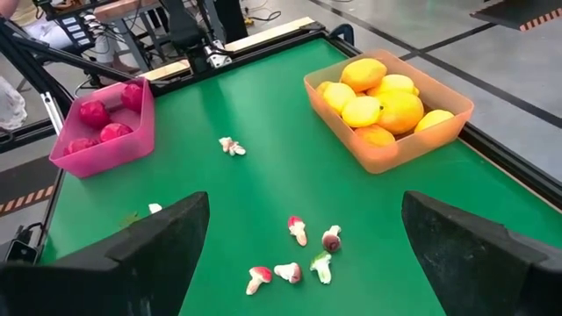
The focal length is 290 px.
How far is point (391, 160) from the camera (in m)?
0.44
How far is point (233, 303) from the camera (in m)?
0.36
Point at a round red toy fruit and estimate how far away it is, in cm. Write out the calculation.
Position in the image: (132, 95)
Opposite edges: (131, 83), (131, 110)
Size in pixels = 110 − 83 = 27 px
Physical size ≈ 6.6 cm
Depth = focal length × physical size ÷ size in pixels = 290 × 6.6 ÷ 27 = 70.9 cm
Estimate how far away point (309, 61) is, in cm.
76.0
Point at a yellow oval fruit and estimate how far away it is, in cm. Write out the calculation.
Position in the image: (363, 73)
Opposite edges: (349, 64), (379, 84)
Size in pixels = √((379 − 349)² + (84 − 64)²) = 36 px
Physical size ≈ 6.5 cm
Depth = focal length × physical size ÷ size in pixels = 290 × 6.5 ÷ 36 = 52.4 cm
